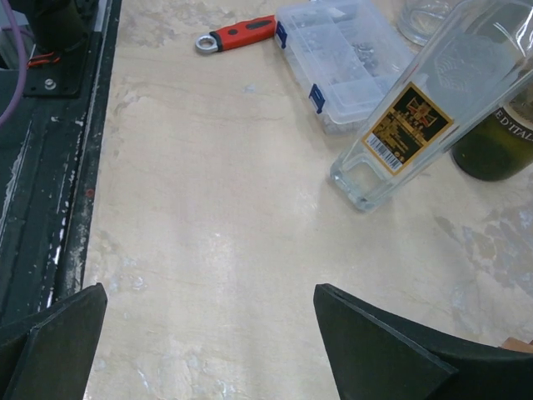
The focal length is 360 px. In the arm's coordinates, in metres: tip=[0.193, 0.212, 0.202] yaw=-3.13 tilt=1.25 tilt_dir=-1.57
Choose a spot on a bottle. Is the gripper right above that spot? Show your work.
Bottle: pixel (487, 52)
Spot straight below the gripper: (207, 355)
Offset right in the picture ≈ 0.173 m
Offset up in the picture ≈ 0.148 m
Picture right, in the arm's axes = (cos(yaw), sin(yaw)) = (cos(-3.13), sin(-3.13)) = (-1.000, -0.012)
Picture up, in the arm's axes = (-sin(yaw), cos(yaw)) = (0.012, -1.000)
Move = offset right × picture right + offset up × picture up = 0.173 × (-1.000, -0.012) + 0.148 × (0.012, -1.000) = (-0.171, -0.150) m
Target = tip + move = (0.193, 0.212) + (-0.171, -0.150) = (0.022, 0.062) m
Length of the move = √((-0.171)² + (-0.150)²) = 0.227 m
Lined up (within 0.02 m)? 0.227 ≥ 0.02, so no
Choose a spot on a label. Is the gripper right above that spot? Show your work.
Label: pixel (413, 121)
Spot straight below the gripper: (207, 355)
Offset right in the picture ≈ 0.162 m
Offset up in the picture ≈ 0.153 m
Picture right, in the arm's axes = (cos(yaw), sin(yaw)) = (cos(-3.13), sin(-3.13)) = (-1.000, -0.012)
Picture up, in the arm's axes = (-sin(yaw), cos(yaw)) = (0.012, -1.000)
Move = offset right × picture right + offset up × picture up = 0.162 × (-1.000, -0.012) + 0.153 × (0.012, -1.000) = (-0.160, -0.155) m
Target = tip + move = (0.193, 0.212) + (-0.160, -0.155) = (0.033, 0.057) m
Length of the move = √((-0.160)² + (-0.155)²) = 0.223 m
Lined up (within 0.02 m)? 0.223 ≥ 0.02, so no
